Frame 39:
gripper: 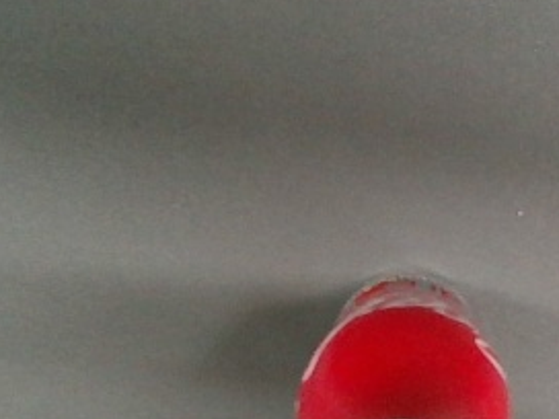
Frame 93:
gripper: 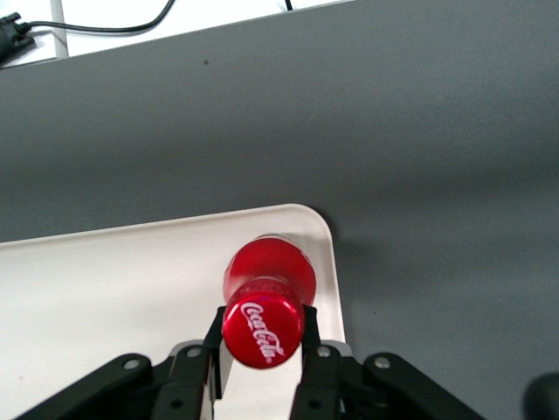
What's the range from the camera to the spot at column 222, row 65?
The photo places the spot at column 222, row 65 at a depth of 0.308 meters.
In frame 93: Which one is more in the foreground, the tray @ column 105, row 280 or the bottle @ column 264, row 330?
Measured from the camera, the closer of the tray @ column 105, row 280 and the bottle @ column 264, row 330 is the bottle.
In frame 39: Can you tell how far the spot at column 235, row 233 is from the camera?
The depth at the spot at column 235, row 233 is 0.296 meters.
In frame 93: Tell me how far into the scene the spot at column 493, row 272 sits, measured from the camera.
From the lens, the spot at column 493, row 272 is about 0.281 meters away.
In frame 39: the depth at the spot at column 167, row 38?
The spot at column 167, row 38 sits 0.299 meters from the camera.
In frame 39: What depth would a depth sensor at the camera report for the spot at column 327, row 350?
The distance from the camera to the spot at column 327, row 350 is 0.169 meters.
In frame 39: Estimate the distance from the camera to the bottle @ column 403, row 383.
The bottle @ column 403, row 383 sits 0.143 meters from the camera.
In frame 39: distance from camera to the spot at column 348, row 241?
The spot at column 348, row 241 is at a depth of 0.290 meters.
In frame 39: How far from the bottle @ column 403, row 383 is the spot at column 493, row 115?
Taking depth into account, the spot at column 493, row 115 and the bottle @ column 403, row 383 are 0.164 meters apart.
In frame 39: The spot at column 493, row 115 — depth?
The spot at column 493, row 115 sits 0.282 meters from the camera.
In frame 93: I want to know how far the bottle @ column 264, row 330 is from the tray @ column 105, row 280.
The 3D distance between the bottle @ column 264, row 330 and the tray @ column 105, row 280 comes to 0.249 meters.
